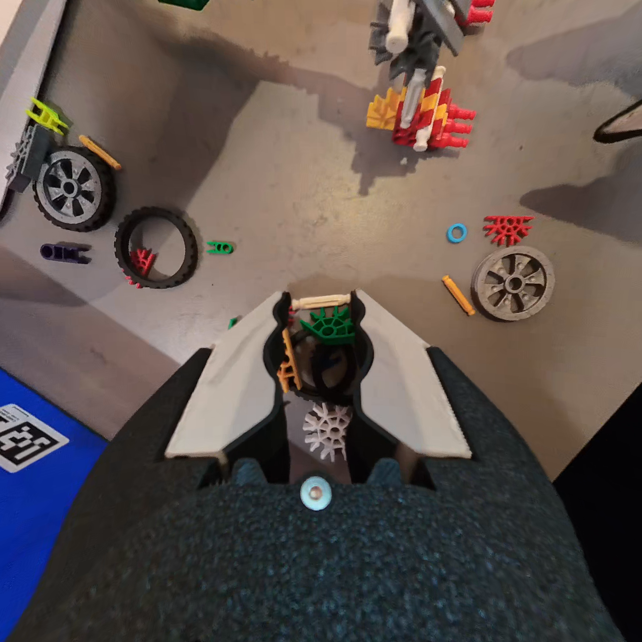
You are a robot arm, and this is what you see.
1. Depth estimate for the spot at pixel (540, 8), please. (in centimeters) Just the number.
12.8
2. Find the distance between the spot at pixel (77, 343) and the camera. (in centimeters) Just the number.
17.0
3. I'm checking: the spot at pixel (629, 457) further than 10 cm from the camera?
Yes
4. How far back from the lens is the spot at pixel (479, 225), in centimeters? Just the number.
14.4
